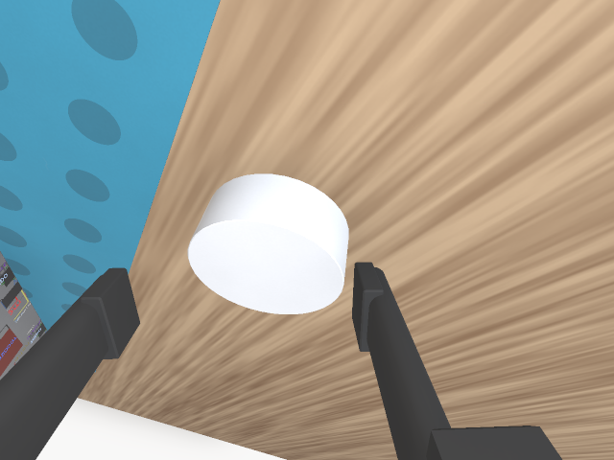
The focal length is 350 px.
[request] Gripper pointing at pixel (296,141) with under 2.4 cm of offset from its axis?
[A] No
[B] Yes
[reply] A
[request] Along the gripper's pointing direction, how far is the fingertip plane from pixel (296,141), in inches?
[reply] 0.5 in
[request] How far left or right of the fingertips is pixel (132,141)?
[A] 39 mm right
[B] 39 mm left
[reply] B
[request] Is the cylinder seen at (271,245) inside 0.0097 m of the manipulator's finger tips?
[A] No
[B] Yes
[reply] A
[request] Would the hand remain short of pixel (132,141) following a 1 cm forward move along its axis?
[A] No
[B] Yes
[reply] B
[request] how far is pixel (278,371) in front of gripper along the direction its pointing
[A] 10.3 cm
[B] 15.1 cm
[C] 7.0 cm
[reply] A
